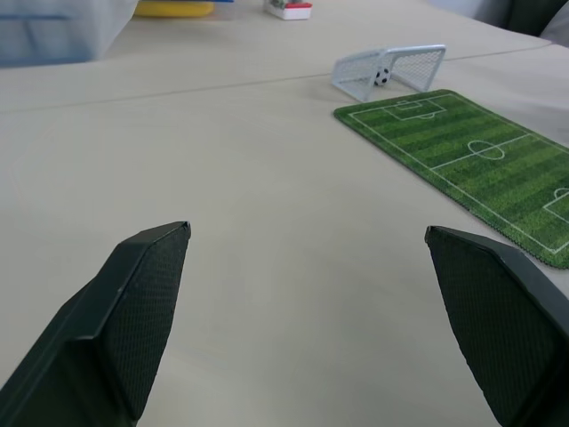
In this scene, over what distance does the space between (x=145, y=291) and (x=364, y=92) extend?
0.37m

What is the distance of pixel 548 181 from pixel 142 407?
0.34 meters

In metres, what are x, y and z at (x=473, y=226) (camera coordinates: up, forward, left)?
(-0.008, 0.238, -0.130)

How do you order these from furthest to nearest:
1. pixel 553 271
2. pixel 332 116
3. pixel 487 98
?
pixel 487 98 > pixel 332 116 > pixel 553 271

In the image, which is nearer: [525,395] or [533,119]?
[525,395]

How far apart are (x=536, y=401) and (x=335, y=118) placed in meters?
0.31

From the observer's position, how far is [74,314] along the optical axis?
5.8 centimetres

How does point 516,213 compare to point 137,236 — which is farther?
point 516,213

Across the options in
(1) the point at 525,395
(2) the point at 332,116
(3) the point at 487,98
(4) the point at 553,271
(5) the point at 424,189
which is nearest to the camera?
(1) the point at 525,395

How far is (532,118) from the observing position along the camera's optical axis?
0.39m

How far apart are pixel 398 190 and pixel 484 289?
19.6cm

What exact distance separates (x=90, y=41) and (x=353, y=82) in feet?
0.95

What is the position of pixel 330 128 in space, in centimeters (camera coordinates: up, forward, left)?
(7.9, 32.2, -4.3)

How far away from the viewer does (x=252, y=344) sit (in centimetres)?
14.0

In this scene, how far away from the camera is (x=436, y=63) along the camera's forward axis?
1.307 ft

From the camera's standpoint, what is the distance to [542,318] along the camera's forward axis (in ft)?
0.19

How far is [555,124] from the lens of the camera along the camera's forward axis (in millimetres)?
385

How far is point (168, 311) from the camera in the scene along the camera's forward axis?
0.08 metres

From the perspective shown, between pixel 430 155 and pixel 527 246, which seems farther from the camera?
pixel 430 155

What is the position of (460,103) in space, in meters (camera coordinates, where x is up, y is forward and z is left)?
(0.129, 0.401, -0.205)

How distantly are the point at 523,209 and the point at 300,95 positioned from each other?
23.1cm

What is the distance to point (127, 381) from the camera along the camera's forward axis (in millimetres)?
63

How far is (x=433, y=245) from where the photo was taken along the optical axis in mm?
100
